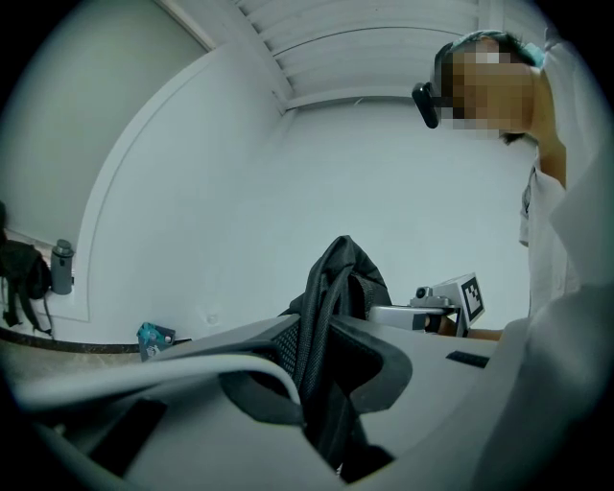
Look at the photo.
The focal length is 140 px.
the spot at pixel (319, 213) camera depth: 92.9 cm
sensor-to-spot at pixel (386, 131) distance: 93.0 cm
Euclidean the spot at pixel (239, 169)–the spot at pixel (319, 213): 83.8 cm
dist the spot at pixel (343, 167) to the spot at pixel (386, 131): 53.9 cm
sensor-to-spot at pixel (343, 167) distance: 96.2 cm
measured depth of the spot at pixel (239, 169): 111.5 cm
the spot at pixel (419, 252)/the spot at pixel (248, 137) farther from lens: the spot at pixel (248, 137)
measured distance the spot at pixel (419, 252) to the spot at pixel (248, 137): 158.3 cm
